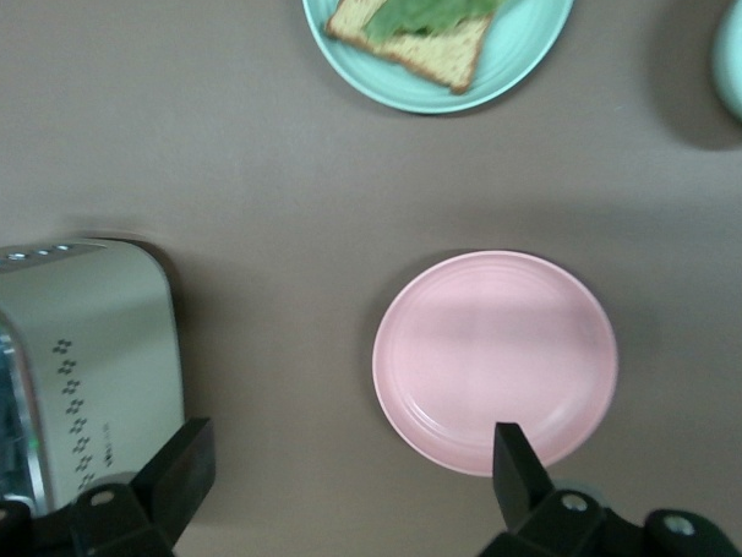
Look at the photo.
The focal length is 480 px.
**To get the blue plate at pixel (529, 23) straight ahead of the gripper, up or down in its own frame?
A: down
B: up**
B

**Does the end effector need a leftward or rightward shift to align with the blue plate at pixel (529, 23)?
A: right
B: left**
A

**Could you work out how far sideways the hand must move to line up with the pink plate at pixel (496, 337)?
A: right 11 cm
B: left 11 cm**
A

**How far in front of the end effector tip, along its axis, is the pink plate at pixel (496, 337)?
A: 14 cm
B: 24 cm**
B

